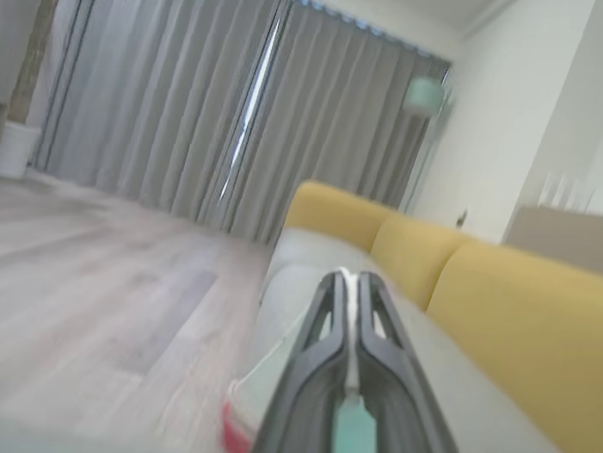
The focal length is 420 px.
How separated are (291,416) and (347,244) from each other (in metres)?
2.61

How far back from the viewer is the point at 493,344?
3.610ft

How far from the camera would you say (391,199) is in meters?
3.67

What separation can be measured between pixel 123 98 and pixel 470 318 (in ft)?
10.66

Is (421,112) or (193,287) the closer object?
(193,287)

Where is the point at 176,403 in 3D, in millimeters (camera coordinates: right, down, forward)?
(-316, 452, 1083)

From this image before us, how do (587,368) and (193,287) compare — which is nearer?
(587,368)

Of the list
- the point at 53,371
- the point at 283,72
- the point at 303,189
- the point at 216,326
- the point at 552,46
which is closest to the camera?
the point at 53,371

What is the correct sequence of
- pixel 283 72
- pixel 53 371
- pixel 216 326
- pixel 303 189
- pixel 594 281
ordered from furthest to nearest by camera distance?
pixel 283 72
pixel 303 189
pixel 216 326
pixel 53 371
pixel 594 281

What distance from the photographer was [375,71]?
3.58 m

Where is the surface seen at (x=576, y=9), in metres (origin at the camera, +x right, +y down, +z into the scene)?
(1.280, -1.016, 1.856)

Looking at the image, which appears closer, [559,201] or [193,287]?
[559,201]

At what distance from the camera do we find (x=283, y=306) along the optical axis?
1077 mm

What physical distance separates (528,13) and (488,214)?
130.8cm

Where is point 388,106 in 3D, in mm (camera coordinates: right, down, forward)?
(750, -1028, 3608)

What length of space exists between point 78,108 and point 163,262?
1.99m

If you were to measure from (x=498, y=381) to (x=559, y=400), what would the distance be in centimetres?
22.4

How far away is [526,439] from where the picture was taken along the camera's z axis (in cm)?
66.6

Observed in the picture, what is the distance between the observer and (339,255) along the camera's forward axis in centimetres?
207.2

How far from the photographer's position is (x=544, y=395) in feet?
2.76

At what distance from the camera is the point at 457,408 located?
0.68m

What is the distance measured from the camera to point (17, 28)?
2901 mm

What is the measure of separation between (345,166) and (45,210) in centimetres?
218.0
